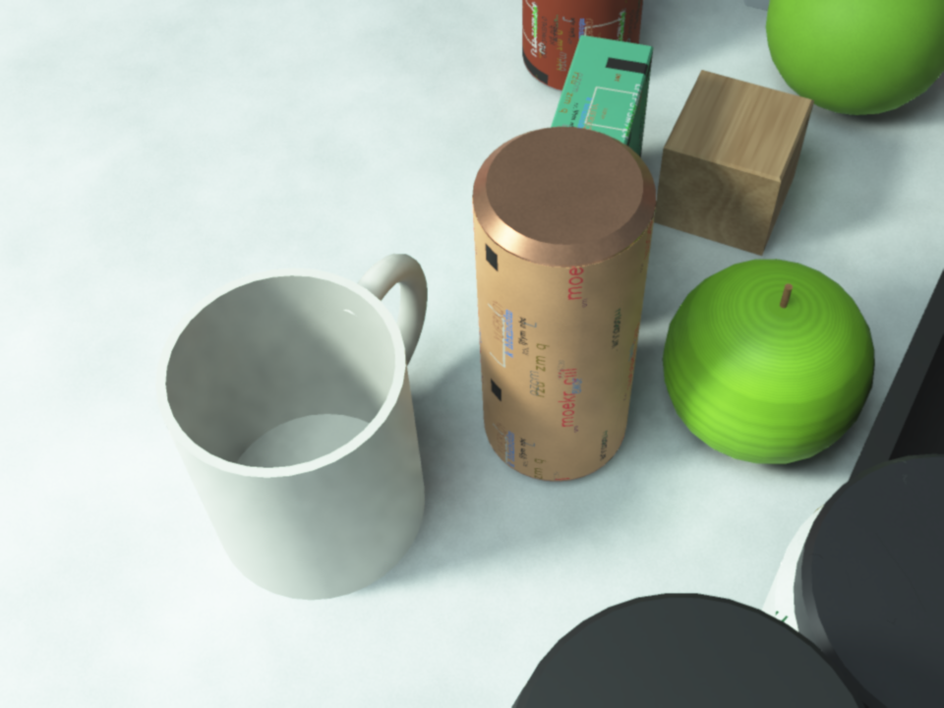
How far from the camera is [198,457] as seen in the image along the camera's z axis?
35.9 centimetres

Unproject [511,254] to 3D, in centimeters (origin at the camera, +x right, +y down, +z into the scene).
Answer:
(1.1, -2.8, 34.6)

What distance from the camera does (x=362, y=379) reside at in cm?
43.7

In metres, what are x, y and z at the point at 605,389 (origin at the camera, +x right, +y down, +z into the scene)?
(0.043, 0.012, 0.403)

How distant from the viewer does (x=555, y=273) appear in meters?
0.345

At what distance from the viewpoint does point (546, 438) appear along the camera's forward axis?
42.1 centimetres

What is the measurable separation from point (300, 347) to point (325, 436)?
4.6 cm

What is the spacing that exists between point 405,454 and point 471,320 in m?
0.110

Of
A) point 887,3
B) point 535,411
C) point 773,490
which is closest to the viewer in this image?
point 535,411

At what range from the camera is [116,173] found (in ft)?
1.784

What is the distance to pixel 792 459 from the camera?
0.425 m

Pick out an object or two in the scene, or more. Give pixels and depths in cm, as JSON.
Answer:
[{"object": "block", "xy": [731, 161], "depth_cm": 47.3}]

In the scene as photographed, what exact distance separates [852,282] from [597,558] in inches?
6.33

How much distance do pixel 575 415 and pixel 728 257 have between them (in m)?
0.134

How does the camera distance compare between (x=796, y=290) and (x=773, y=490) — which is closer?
(x=796, y=290)

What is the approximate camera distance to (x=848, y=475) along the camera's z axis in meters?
0.448

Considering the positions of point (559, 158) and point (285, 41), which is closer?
point (559, 158)

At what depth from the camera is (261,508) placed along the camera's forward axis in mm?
372
